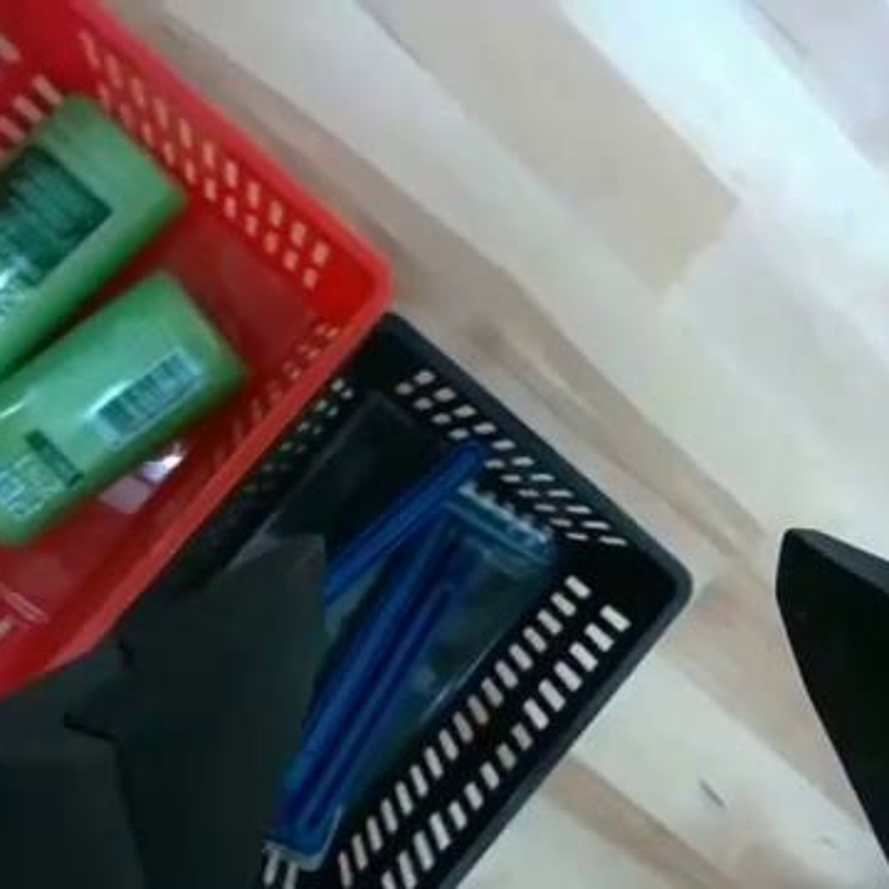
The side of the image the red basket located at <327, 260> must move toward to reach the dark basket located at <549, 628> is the right.
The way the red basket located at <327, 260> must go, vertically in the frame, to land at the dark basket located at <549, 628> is down.
